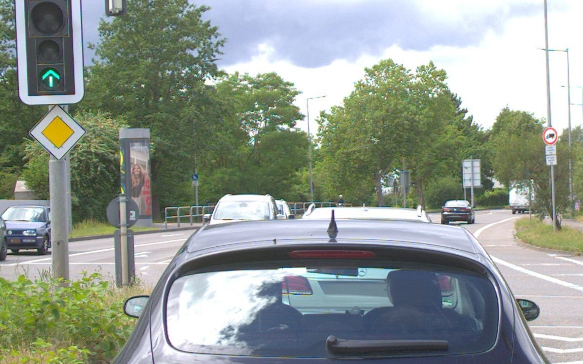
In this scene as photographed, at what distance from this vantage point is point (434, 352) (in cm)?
584

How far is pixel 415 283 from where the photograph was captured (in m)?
5.62

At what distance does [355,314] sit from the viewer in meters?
5.47

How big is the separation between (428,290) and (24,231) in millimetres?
41947

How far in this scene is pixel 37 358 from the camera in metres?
11.8

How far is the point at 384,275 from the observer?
535 centimetres

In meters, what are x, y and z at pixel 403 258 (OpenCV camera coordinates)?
(0.37, 0.26, 5.57)

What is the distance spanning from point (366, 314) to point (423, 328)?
1.56ft

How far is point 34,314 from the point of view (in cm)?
1416

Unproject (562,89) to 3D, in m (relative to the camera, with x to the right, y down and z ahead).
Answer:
(10.43, -3.53, 64.12)

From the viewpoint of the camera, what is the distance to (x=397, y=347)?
238 inches

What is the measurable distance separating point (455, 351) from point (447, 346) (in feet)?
0.80

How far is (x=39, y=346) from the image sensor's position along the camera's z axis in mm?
13409

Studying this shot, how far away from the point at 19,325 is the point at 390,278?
864 centimetres

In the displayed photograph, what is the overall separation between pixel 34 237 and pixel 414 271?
4172 cm

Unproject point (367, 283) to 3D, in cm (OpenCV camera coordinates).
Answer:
(25, 33, 550)

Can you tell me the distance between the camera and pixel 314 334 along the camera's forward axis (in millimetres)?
5937

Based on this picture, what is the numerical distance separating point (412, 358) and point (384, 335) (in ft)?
2.61
